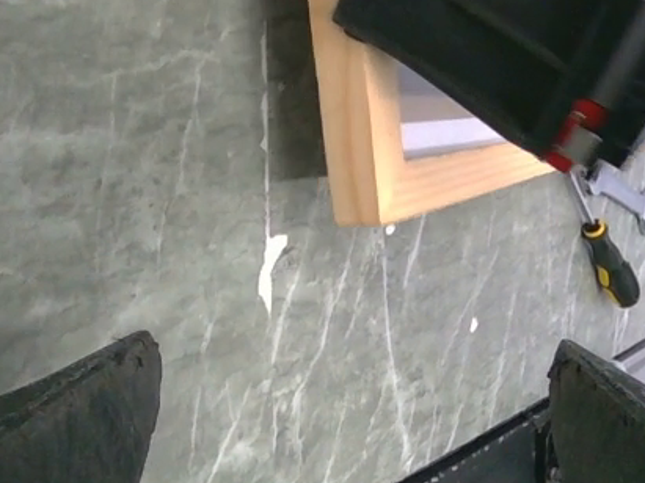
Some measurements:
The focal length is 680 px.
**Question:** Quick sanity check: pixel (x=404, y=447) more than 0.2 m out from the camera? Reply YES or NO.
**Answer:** YES

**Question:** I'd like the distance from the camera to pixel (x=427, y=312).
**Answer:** 0.367 m

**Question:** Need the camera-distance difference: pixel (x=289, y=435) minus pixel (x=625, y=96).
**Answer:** 0.130 m

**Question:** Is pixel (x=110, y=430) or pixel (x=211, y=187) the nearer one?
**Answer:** Pixel (x=110, y=430)

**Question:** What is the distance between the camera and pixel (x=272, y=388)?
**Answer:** 0.279 m

